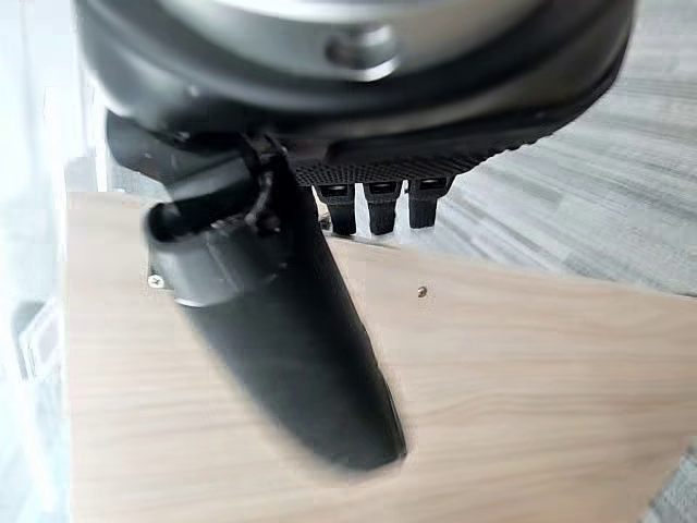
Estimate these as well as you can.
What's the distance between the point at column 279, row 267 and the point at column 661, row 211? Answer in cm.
89.0 centimetres
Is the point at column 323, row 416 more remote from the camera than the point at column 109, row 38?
Yes
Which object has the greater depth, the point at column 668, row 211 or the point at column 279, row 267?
The point at column 668, row 211
